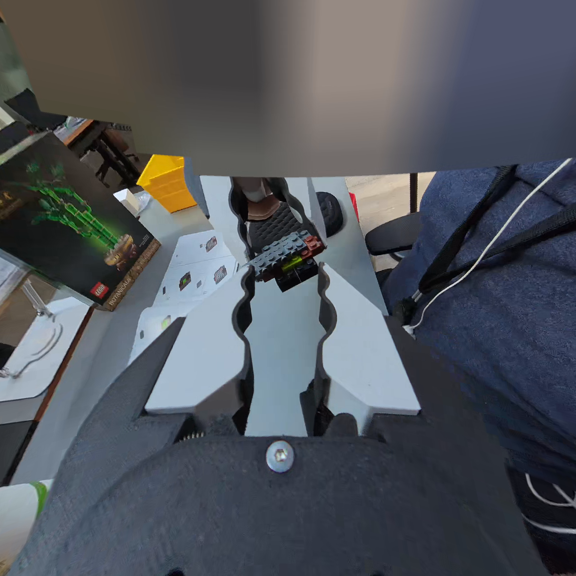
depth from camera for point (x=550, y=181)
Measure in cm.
16.0cm
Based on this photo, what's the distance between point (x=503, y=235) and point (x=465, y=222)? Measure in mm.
33mm
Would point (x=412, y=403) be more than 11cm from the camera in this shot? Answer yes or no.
no
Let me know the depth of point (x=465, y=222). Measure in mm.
215mm
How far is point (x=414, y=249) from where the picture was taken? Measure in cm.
33.6cm
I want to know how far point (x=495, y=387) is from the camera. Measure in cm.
20.6cm
